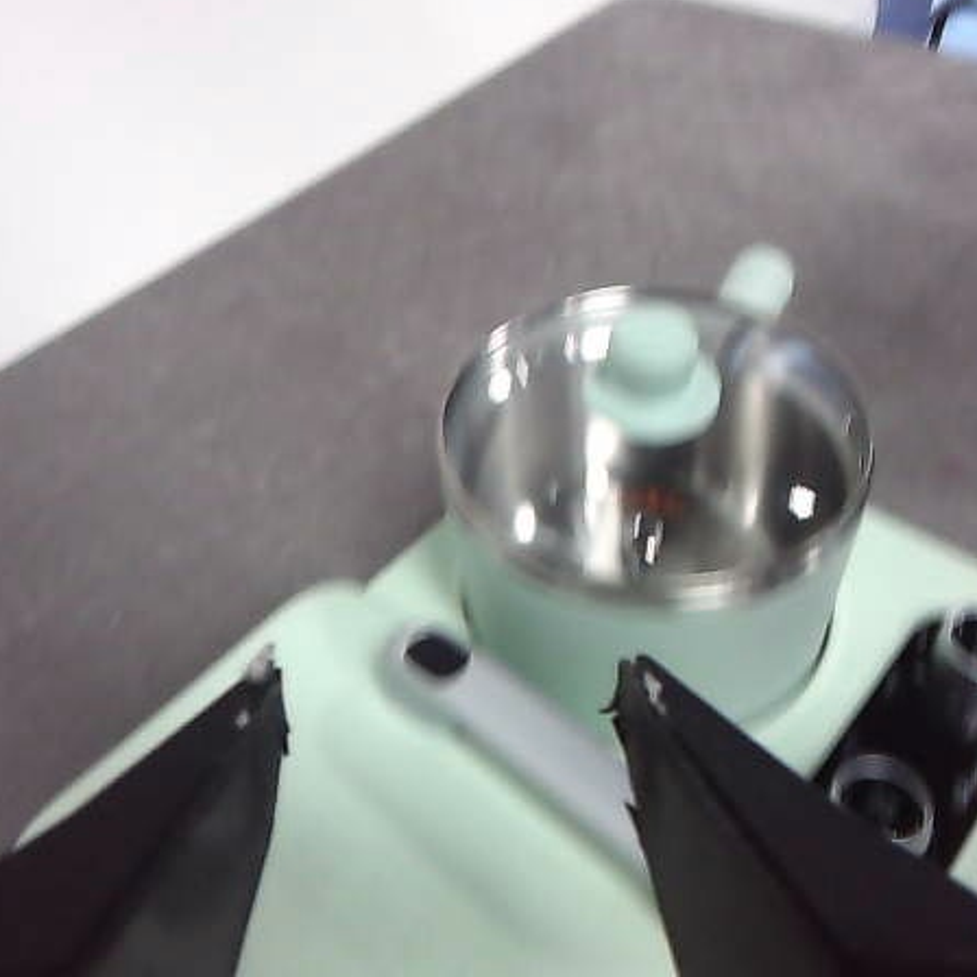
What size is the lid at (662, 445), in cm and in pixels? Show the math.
Physical size ≈ 15.5 cm
Endpoints: (451, 503), (853, 394)
Apparent size = sqrt((853 - 451)^2 + (503 - 394)^2) = 417 px
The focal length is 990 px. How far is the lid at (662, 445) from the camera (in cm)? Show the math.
Depth = focal length * physical size / apparent size = 990 * 15.5 / 417 = 36.8 cm
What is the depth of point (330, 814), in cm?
33.4
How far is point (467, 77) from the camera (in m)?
0.925
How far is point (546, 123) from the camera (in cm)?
86.3
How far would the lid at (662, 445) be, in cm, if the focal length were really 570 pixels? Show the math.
Depth = focal length * physical size / apparent size = 570 * 15.5 / 417 = 21.2 cm
